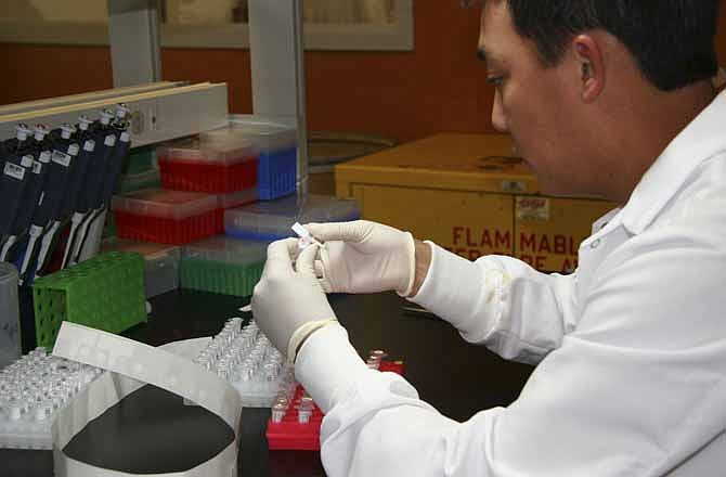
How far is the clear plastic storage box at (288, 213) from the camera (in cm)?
186.9
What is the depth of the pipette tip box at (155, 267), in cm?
179.6
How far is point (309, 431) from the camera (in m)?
1.173
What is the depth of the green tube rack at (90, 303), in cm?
152.5
